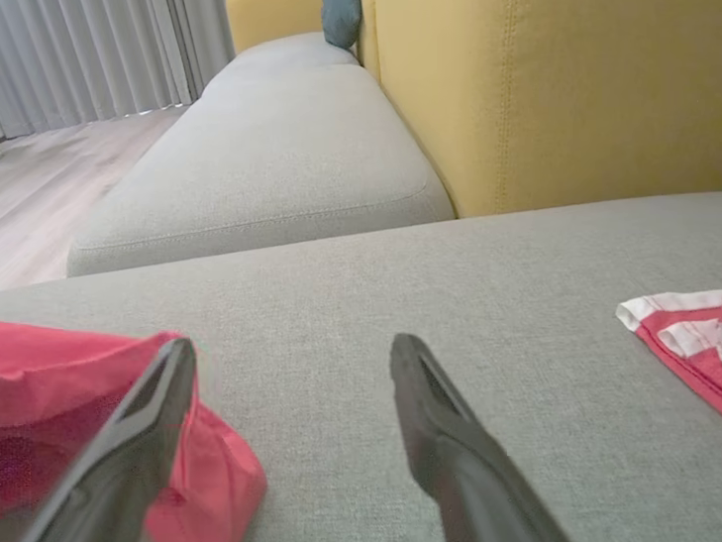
Would point (661, 144) be more than 88 centimeters from the camera in this shot? True or false?
False.
How far back from the lens is point (176, 222)? I need it in centimeters.
65.4
Which sits further from the lens, point (338, 21) or point (659, 148)?
point (338, 21)
How far are point (4, 25) and point (176, 222) from each other? I need it in centimeters.
385.0
How far would I have to move to get from point (141, 289) to point (338, 21) in a straight line? I need it in centimeters.
163.6
Quick sanity check: point (4, 25) more than 200 centimeters out from the camera? True or false?
True.
Judge whether point (633, 206) lies more than 80 centimeters away from the camera. True or false?
False.
what is distance of point (141, 289) to the camera
I need it in centimeters.
42.5
